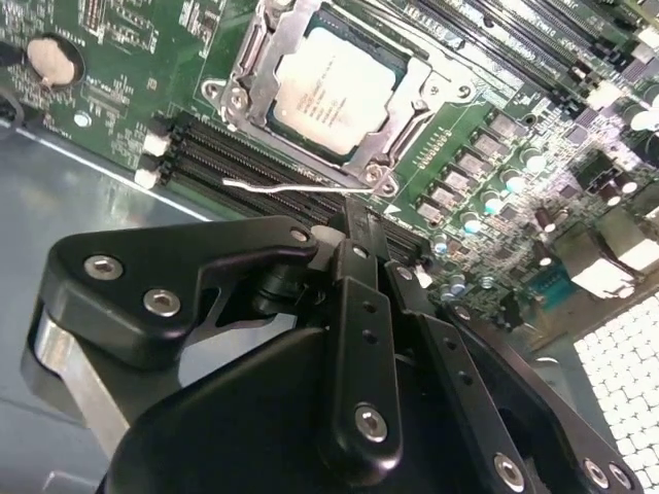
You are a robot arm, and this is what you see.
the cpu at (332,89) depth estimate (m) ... 0.170
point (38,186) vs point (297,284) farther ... point (38,186)
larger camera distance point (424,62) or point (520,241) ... point (520,241)
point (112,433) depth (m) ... 0.063
